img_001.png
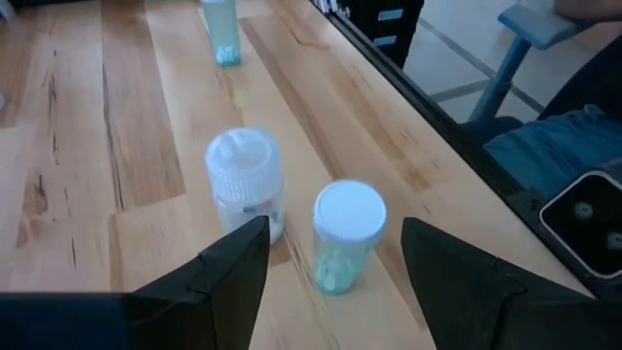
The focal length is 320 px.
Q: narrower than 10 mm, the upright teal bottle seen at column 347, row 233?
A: no
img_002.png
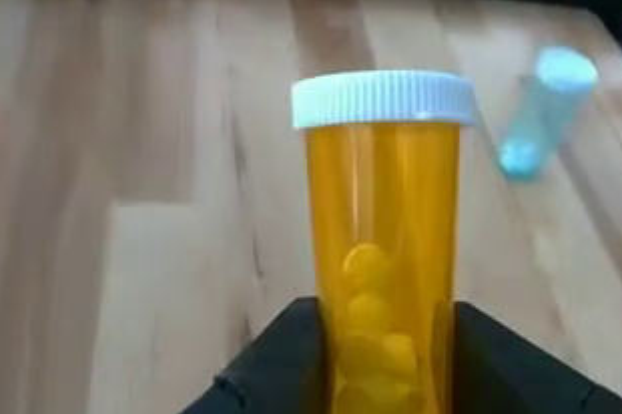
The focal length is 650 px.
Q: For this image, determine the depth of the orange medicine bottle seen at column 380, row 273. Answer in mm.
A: 89 mm
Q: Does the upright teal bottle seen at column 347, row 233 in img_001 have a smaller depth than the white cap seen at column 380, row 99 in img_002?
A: no
